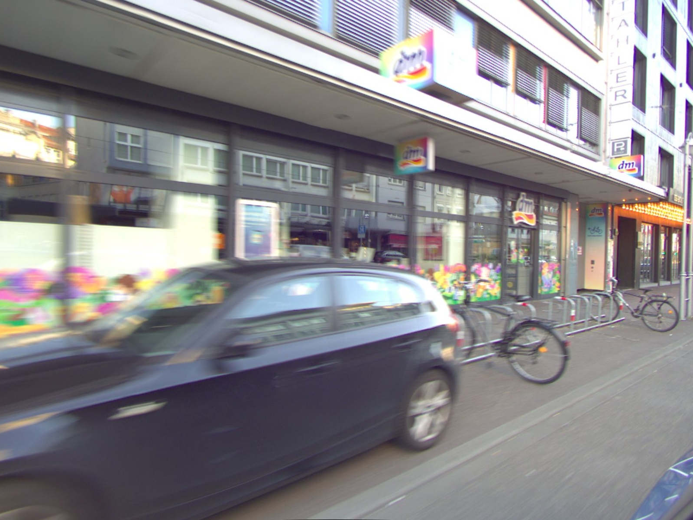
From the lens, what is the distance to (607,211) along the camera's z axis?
56.2 ft

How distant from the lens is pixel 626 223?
64.8 ft

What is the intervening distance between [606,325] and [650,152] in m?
14.3

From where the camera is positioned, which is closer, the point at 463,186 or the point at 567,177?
the point at 463,186

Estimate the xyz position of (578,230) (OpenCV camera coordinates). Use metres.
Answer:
(7.94, -0.97, 14.88)

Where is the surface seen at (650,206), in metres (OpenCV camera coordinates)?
(12.59, -2.11, 18.06)

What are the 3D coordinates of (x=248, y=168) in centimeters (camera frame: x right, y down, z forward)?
(-200, -179, 870)

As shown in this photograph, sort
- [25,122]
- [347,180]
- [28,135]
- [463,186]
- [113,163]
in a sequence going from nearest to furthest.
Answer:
[25,122] < [28,135] < [113,163] < [347,180] < [463,186]

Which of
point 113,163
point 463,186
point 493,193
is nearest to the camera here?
point 113,163

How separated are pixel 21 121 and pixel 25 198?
11430mm

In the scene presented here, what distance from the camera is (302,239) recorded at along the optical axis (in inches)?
579

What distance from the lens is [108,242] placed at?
17.8 feet

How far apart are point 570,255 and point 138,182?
13.2 m

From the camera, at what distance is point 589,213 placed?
1759 centimetres

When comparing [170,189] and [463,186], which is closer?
[170,189]

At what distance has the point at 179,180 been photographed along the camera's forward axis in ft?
19.2

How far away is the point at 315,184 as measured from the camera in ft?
35.2

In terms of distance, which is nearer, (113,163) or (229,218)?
(229,218)

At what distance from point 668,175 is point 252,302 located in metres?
26.2

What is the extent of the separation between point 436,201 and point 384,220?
395 inches

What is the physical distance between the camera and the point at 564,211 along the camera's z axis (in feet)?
46.6

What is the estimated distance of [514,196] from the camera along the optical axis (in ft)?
38.9

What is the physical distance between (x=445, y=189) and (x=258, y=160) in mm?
4687
